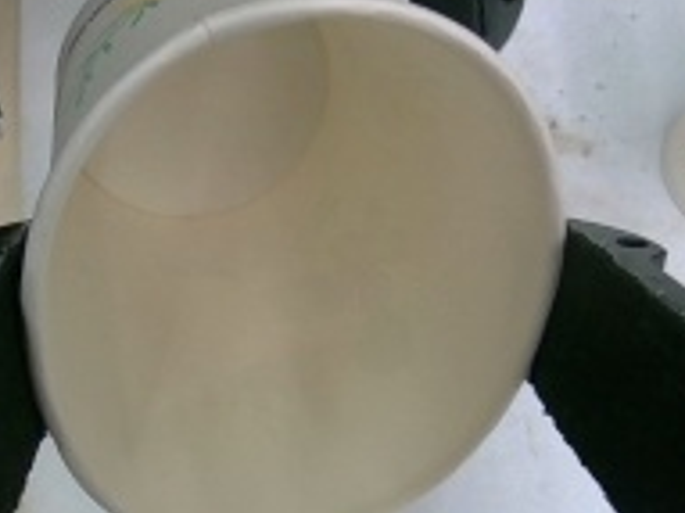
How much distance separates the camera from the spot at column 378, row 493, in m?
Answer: Depth: 0.11 m.
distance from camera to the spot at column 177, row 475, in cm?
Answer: Estimated at 10 cm.
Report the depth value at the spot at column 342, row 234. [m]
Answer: Close to 0.13 m.
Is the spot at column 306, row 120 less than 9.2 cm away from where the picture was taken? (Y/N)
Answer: N.
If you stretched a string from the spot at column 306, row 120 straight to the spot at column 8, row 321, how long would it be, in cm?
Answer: They're about 7 cm apart.
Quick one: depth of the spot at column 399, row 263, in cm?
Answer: 12 cm from the camera.
